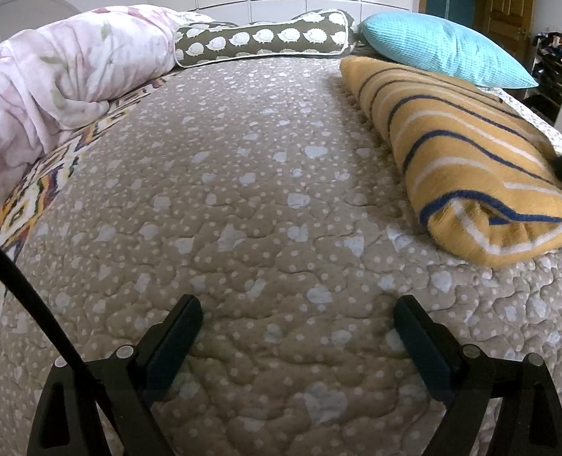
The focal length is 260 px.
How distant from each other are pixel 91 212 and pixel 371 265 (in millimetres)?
203

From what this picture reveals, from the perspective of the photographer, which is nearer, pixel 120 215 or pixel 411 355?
pixel 411 355

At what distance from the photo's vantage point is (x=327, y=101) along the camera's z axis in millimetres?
267

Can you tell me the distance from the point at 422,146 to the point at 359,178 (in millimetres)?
61

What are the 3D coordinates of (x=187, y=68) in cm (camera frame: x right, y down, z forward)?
(-22.9, -37.7, 49.1)

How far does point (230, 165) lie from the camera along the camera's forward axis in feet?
0.61

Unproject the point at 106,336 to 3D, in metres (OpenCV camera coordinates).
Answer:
(-0.088, 0.053, 0.097)

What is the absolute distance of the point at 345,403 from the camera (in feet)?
0.25

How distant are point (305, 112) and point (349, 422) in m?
0.26

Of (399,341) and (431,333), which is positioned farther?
(399,341)

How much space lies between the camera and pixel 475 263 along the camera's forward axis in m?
0.11

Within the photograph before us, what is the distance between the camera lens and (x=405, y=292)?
0.352 feet

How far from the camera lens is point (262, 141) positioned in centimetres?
20.7

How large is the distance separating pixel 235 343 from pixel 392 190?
13.1 centimetres

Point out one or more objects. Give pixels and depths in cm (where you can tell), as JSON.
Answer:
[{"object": "quilted bedspread", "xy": [234, 214], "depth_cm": 15.1}, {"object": "turquoise pillow", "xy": [442, 50], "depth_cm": 33.6}, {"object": "rumpled pink floral duvet", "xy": [56, 81]}, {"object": "yellow striped garment", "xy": [471, 156], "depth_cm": 9.7}]

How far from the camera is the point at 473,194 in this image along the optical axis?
0.09m

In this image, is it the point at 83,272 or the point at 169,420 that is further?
the point at 83,272

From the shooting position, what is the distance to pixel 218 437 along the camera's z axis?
69 mm
